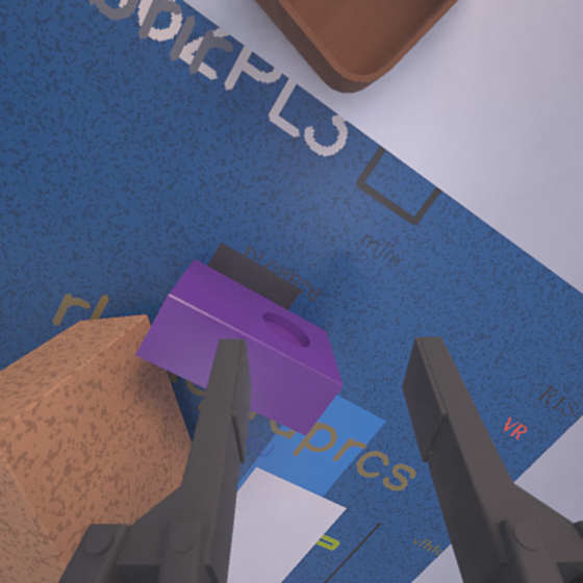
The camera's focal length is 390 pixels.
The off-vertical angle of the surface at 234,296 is 0 deg.
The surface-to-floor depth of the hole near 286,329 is 5 mm.
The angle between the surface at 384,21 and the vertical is 90 deg.
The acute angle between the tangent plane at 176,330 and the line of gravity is 90 deg.
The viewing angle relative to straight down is 20 deg.
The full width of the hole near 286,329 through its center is 24 mm.
